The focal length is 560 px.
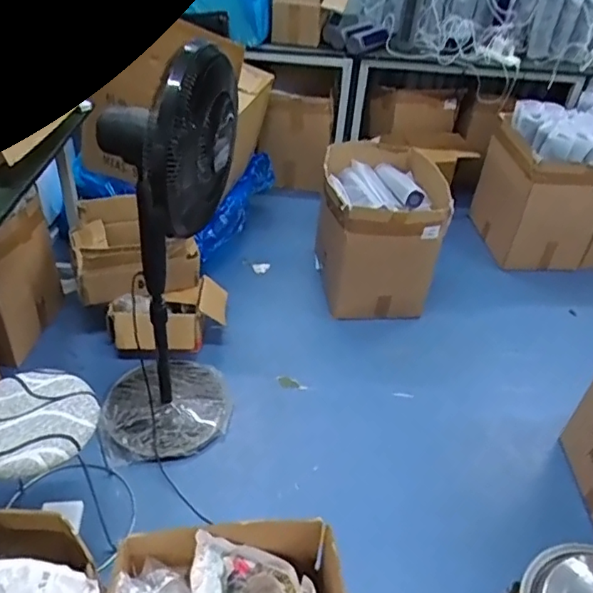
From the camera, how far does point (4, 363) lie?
1.964m

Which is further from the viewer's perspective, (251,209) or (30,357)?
(251,209)

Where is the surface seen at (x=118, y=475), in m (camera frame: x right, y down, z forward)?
(-0.529, 0.533, 1.665)

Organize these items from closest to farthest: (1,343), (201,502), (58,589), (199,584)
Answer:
(58,589), (199,584), (201,502), (1,343)

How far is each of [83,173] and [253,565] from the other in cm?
192.8

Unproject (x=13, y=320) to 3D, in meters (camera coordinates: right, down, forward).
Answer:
(-0.990, 0.084, 1.961)

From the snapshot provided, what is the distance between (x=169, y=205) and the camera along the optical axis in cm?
113.3

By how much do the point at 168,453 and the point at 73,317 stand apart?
793mm

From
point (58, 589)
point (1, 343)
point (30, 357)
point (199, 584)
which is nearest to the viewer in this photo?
point (58, 589)

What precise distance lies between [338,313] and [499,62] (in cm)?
140.0

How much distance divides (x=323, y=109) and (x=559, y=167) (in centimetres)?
113.1

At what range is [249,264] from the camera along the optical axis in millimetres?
2593

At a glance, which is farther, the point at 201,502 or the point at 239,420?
the point at 239,420

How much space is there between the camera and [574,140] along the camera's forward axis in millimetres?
2268

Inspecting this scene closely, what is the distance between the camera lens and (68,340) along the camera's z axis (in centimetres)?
214.3

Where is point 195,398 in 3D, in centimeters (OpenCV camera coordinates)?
(-34.2, 34.7, 189.7)

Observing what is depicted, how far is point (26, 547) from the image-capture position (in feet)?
3.326

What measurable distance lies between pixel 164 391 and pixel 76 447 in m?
0.575

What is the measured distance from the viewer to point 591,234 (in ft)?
8.397

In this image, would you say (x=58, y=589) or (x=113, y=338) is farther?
(x=113, y=338)

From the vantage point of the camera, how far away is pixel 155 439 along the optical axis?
174.9 cm

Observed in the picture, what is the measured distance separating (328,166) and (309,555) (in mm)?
1653

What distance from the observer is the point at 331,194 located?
212.7 centimetres
